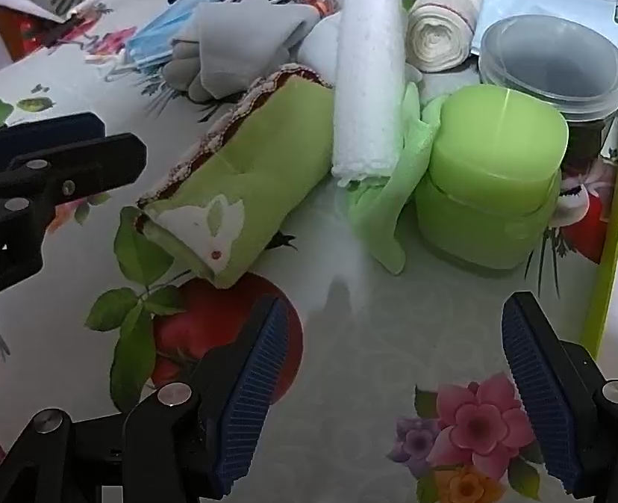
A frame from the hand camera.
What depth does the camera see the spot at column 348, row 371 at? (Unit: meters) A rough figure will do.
Around 0.17 m
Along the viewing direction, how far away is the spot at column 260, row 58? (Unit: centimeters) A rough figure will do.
Around 23 cm
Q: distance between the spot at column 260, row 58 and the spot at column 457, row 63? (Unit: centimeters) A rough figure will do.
Around 11 cm
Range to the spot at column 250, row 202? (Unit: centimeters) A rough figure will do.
Around 18 cm
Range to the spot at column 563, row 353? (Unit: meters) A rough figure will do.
Around 0.08 m
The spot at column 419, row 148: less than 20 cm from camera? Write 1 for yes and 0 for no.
1
